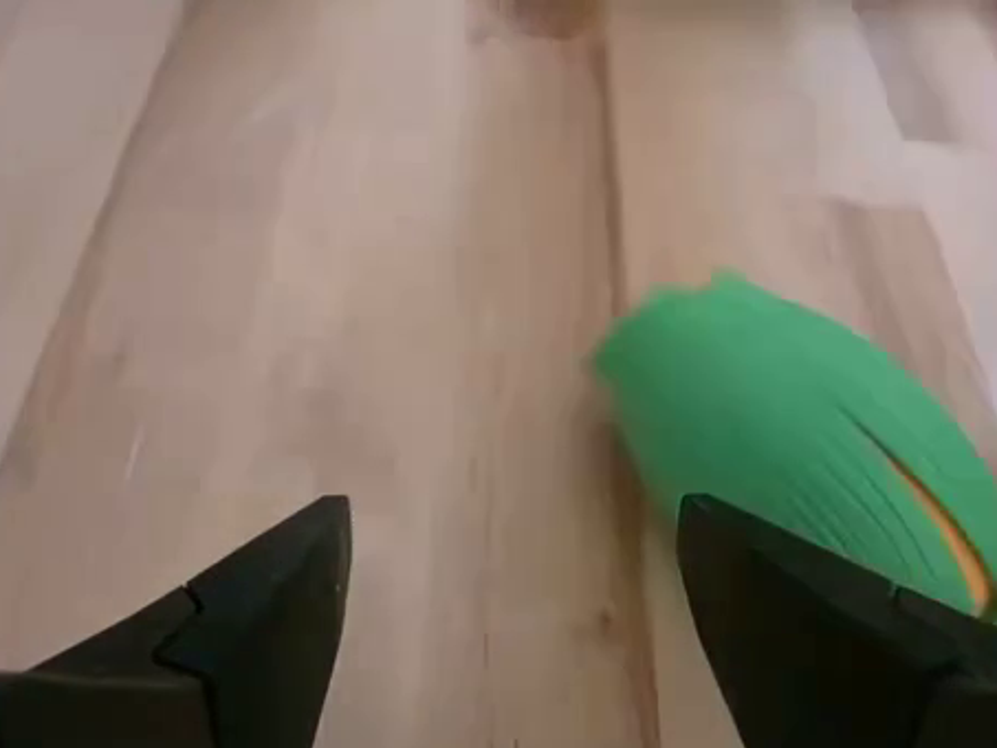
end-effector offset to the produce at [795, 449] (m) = 0.05 to the right, 0.00 up, 0.02 forward
